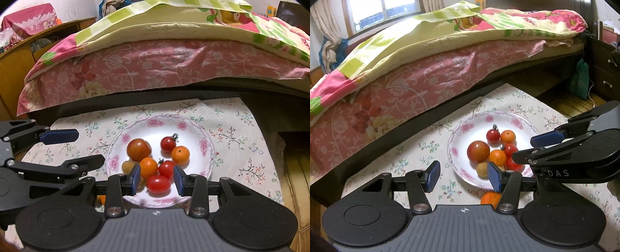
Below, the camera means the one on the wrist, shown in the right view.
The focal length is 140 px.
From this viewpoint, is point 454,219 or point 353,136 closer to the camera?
point 454,219

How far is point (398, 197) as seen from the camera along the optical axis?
0.228 metres

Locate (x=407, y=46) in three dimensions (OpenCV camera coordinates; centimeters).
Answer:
(-11.8, -17.3, 25.1)

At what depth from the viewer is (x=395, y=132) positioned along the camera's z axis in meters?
0.300

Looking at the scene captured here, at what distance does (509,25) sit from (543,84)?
33.0 centimetres

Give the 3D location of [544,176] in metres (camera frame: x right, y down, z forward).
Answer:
(0.056, 0.033, 0.086)

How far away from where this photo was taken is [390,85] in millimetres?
263

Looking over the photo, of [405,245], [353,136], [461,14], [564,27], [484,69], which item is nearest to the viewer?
[405,245]

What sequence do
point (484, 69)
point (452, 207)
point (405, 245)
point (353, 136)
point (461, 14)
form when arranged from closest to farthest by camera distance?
1. point (405, 245)
2. point (452, 207)
3. point (353, 136)
4. point (484, 69)
5. point (461, 14)

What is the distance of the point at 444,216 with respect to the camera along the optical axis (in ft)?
0.179

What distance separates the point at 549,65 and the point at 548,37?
144 millimetres

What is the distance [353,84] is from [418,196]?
26.1 cm

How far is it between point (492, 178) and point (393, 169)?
24.3 cm

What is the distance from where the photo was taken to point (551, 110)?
329 millimetres

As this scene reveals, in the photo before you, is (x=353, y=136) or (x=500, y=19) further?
(x=500, y=19)

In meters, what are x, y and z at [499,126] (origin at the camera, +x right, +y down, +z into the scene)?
(0.077, -0.007, 0.305)

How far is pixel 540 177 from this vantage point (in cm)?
8.5

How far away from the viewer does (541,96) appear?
720mm

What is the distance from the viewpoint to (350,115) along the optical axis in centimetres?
23.2

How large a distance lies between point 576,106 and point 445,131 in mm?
884

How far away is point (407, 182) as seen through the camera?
3.31 inches

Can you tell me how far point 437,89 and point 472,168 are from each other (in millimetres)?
187

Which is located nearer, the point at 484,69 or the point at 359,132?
the point at 359,132
